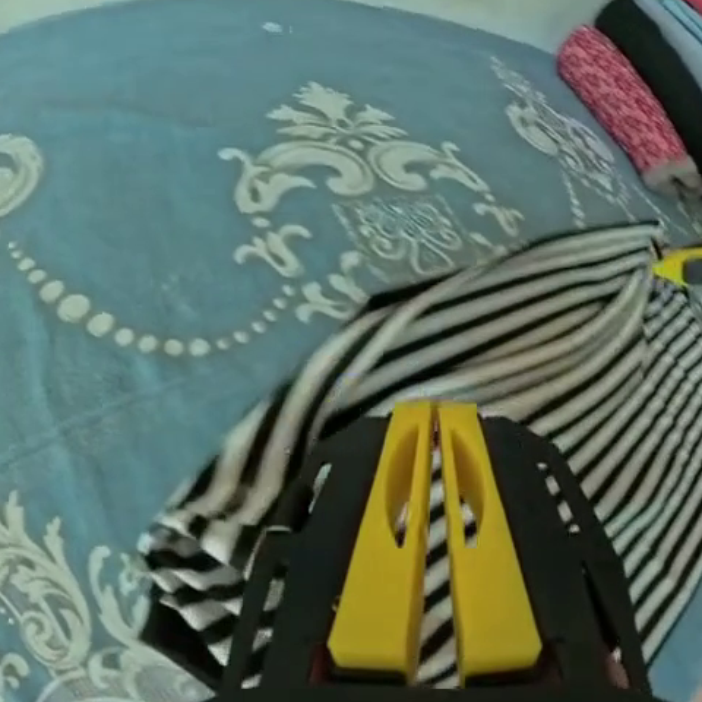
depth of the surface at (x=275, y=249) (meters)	0.264
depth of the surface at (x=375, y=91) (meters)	0.384
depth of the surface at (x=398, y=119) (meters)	0.374
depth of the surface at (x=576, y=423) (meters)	0.256
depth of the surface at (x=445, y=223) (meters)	0.323
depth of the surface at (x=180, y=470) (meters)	0.191
